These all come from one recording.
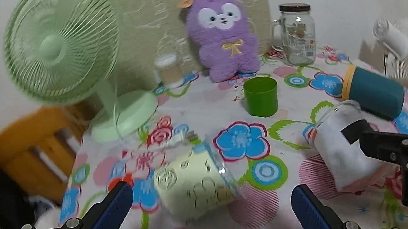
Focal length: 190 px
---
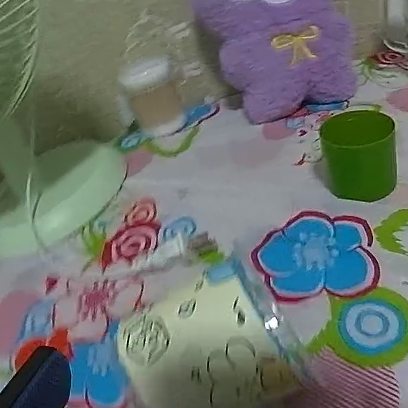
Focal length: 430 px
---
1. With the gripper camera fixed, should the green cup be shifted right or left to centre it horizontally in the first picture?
Left.
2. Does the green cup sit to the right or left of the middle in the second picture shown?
Right.
